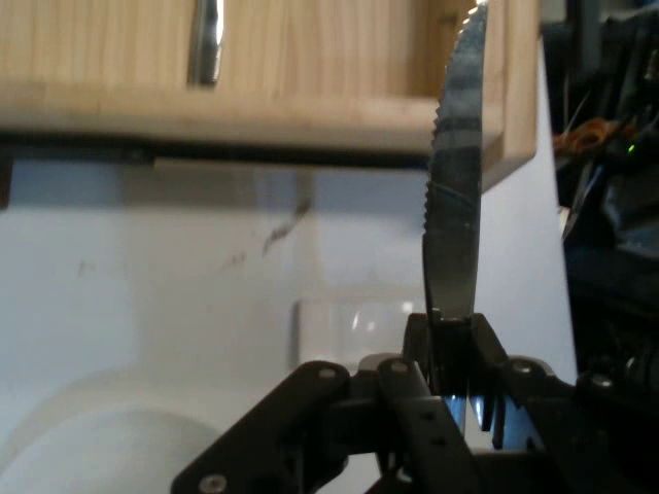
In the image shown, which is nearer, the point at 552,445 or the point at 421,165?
the point at 552,445

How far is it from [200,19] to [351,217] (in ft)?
0.526

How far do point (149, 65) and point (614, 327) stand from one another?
2.201ft

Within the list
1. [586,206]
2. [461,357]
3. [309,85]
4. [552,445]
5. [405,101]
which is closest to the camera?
[552,445]

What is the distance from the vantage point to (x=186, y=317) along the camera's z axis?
403mm

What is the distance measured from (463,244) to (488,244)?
256 millimetres

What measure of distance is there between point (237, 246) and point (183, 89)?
0.135 m

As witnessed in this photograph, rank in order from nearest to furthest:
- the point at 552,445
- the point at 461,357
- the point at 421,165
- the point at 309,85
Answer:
the point at 552,445, the point at 461,357, the point at 421,165, the point at 309,85

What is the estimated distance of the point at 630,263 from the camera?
2.554 feet

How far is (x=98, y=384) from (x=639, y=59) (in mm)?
649

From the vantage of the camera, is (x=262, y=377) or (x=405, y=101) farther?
(x=262, y=377)

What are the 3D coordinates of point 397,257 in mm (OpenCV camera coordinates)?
(46, 8, 417)

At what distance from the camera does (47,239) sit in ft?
1.333

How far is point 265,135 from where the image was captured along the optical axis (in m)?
0.321

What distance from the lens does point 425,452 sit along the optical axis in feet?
0.330

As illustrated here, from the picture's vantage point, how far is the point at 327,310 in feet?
1.292

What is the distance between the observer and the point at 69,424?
368mm

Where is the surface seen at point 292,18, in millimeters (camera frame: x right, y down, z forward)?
(-24, -149, 409)

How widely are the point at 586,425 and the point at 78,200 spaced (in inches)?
14.65

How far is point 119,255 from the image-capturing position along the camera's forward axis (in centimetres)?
40.7

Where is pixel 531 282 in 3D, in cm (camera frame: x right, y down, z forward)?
(13.5, 2.4, 41.9)

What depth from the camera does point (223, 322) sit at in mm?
404
